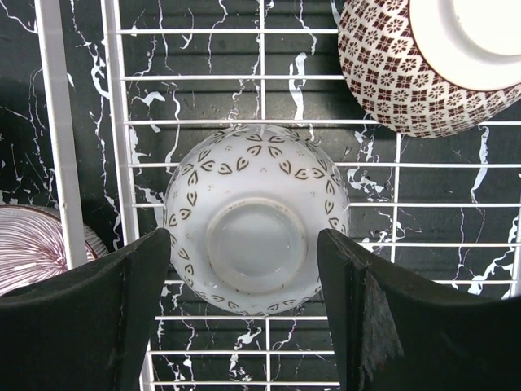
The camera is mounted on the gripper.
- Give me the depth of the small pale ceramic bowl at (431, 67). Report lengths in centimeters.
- Along the camera's viewing axis, the small pale ceramic bowl at (431, 67) is 14cm out.
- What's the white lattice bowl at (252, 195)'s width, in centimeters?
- From the image, the width of the white lattice bowl at (252, 195) is estimated at 8cm.
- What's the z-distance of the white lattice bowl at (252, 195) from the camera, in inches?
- The depth of the white lattice bowl at (252, 195) is 6in.
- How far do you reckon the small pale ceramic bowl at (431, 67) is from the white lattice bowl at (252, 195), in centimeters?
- Between the small pale ceramic bowl at (431, 67) and the white lattice bowl at (252, 195), the distance is 10cm.
